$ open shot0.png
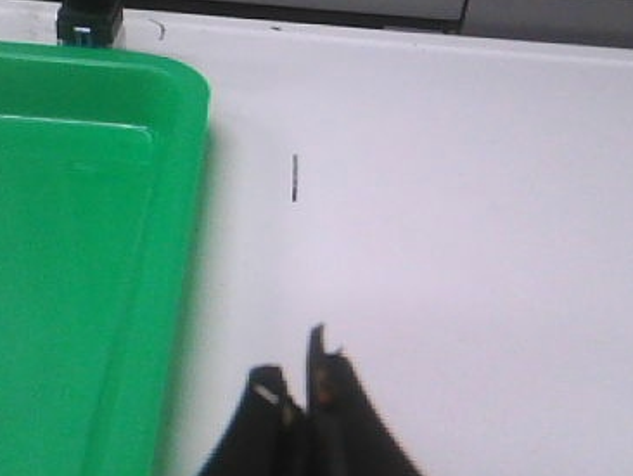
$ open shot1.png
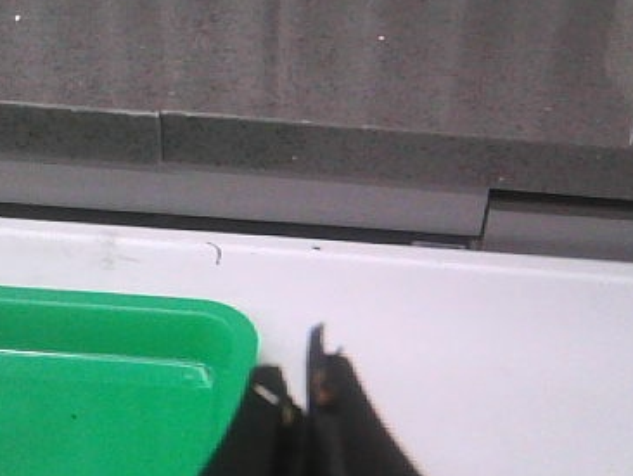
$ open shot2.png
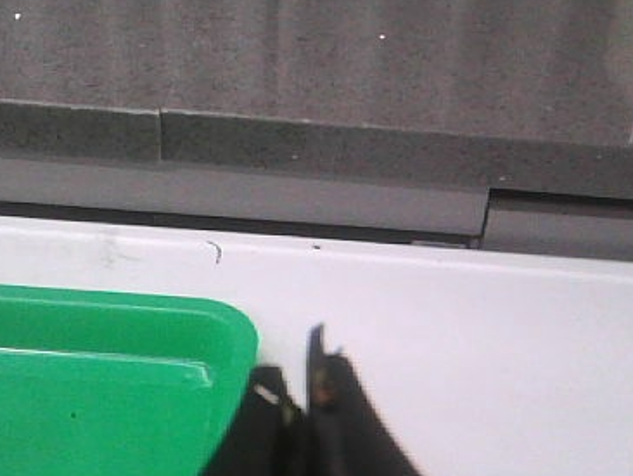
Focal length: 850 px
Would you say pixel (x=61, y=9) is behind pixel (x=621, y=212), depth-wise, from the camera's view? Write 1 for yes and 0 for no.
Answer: 1
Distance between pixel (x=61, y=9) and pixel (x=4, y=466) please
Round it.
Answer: 41 cm
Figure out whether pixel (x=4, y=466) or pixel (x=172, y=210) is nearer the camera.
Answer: pixel (x=4, y=466)
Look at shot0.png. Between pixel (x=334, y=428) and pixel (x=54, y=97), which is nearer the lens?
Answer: pixel (x=334, y=428)
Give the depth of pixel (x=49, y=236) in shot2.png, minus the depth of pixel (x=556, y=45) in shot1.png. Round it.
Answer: -10 cm
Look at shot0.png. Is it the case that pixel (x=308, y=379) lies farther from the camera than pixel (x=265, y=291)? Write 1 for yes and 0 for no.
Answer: 0
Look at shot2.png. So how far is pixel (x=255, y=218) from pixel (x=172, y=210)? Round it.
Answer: 6 cm
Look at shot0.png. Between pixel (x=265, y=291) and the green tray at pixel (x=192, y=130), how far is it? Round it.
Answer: 8 cm
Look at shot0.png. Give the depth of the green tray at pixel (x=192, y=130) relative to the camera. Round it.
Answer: 37 cm
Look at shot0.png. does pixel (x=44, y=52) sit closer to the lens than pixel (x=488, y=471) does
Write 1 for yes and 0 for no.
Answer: 0
